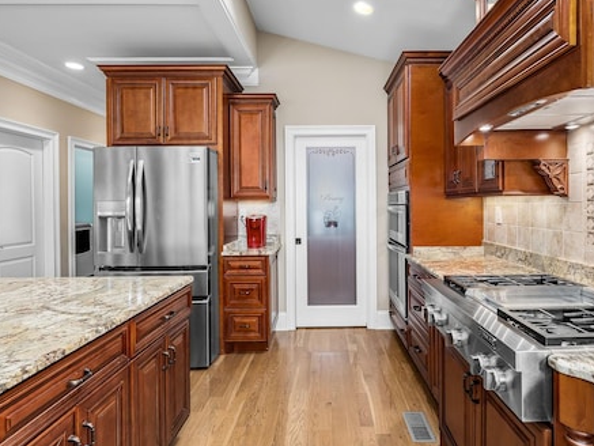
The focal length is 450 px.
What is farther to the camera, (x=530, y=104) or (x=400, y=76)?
(x=400, y=76)

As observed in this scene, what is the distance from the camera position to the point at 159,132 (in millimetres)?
3794

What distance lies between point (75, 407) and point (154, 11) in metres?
2.78

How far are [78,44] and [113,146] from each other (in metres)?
0.95

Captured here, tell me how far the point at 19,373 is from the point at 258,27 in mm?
4120

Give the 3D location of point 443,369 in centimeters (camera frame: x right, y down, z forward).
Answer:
(69, 69, 210)

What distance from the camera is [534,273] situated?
2.39 metres

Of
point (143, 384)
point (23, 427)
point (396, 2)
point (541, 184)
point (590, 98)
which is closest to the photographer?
point (23, 427)

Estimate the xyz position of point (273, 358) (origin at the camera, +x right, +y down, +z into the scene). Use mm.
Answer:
(-186, 1131, 3819)

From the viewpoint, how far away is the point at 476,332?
1586 millimetres

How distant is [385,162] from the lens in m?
4.49

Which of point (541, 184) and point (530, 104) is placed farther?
point (541, 184)

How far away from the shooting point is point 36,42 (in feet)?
12.7

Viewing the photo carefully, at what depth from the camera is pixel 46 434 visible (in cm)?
126

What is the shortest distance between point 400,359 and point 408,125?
1878 millimetres

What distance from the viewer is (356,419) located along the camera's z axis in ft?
8.86

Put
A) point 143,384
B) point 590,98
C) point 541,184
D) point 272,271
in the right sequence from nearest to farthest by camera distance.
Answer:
point 590,98, point 143,384, point 541,184, point 272,271

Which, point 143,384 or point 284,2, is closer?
point 143,384

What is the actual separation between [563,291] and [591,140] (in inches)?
28.3

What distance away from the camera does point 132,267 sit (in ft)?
11.9

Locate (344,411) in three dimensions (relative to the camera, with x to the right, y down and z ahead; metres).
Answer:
(0.30, 1.17, 2.81)

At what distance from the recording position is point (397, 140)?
12.5 feet

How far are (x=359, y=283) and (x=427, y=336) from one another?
1849mm
